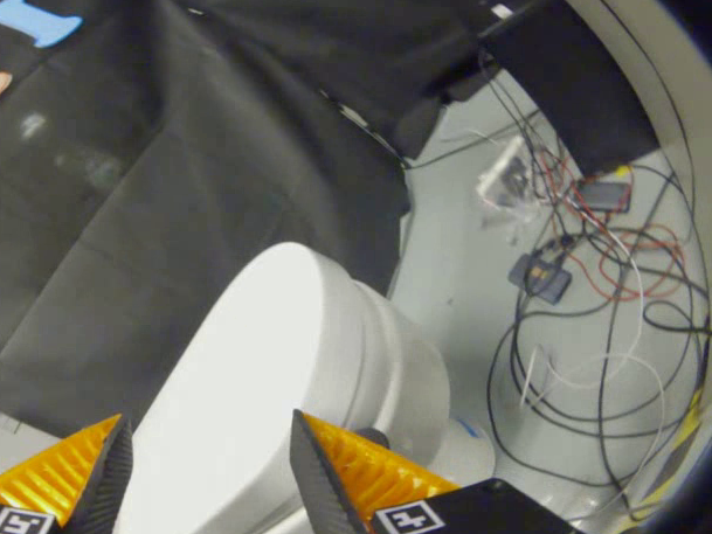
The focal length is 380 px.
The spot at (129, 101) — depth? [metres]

0.618 metres

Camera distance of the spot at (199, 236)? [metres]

0.688 metres

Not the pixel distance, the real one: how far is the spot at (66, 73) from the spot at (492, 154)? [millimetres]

891 millimetres

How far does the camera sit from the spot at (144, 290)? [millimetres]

606 millimetres

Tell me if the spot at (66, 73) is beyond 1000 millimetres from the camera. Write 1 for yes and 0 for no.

0

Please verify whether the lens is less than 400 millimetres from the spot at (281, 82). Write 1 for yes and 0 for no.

0

